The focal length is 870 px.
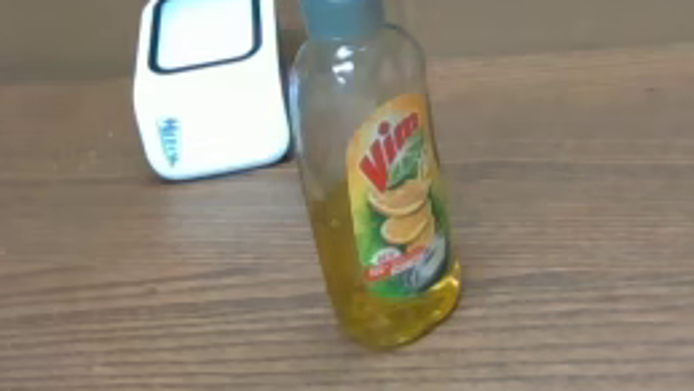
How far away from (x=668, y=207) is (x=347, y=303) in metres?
0.171

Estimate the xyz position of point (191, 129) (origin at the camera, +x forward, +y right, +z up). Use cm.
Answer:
(52.5, -9.2, 4.0)

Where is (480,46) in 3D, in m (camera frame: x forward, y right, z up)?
(0.621, 0.098, 0.108)

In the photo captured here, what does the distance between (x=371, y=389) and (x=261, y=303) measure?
0.084m

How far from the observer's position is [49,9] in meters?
0.713

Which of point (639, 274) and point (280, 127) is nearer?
point (639, 274)

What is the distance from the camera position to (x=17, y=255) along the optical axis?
0.506 metres

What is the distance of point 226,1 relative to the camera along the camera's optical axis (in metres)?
0.562

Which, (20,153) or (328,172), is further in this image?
(20,153)

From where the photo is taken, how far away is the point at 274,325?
1.339 feet

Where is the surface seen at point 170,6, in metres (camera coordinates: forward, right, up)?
(0.568, -0.116, 0.125)

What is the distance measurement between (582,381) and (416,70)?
5.40 inches

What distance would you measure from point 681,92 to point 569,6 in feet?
0.351

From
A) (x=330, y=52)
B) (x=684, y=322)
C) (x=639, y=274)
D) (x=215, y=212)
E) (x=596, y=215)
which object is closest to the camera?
(x=330, y=52)

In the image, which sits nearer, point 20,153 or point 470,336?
point 470,336

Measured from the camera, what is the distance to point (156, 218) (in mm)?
512

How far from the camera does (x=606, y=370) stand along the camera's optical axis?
0.344m

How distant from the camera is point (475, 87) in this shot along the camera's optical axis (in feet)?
1.908

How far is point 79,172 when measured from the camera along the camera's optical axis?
579 millimetres

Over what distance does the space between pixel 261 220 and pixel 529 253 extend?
15.2 centimetres

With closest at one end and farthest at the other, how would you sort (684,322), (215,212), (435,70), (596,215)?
1. (684,322)
2. (596,215)
3. (215,212)
4. (435,70)

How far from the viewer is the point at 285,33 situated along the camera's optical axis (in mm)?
660

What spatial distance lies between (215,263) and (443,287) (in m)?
0.137
